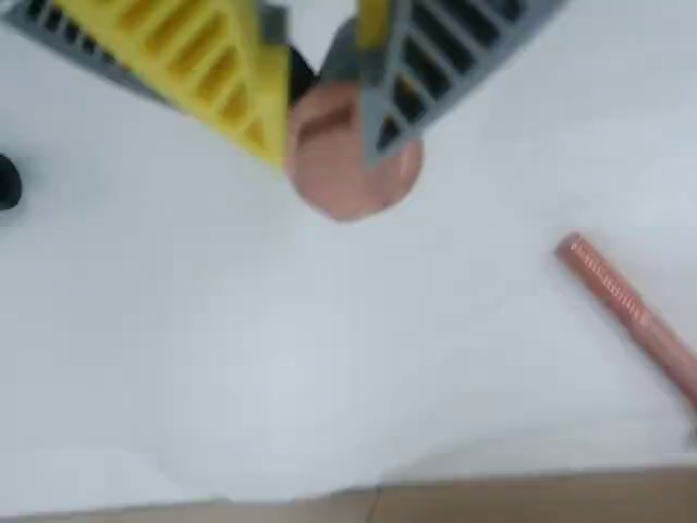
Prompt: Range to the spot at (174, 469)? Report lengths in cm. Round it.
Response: 24 cm

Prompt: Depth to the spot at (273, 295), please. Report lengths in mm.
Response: 292 mm

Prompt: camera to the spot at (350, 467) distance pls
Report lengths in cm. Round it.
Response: 25 cm

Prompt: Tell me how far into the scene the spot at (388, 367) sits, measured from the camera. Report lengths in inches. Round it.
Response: 11 in

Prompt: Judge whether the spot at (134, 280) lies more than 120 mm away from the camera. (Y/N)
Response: Y

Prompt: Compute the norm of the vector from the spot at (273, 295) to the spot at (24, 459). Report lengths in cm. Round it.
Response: 15 cm

